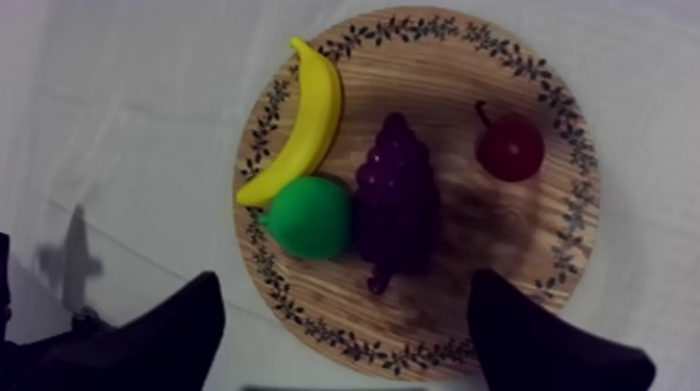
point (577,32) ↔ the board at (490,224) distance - 173 mm.
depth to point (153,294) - 407 mm.
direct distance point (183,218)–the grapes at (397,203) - 236 mm.
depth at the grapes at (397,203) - 274 mm.
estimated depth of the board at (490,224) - 297 mm.
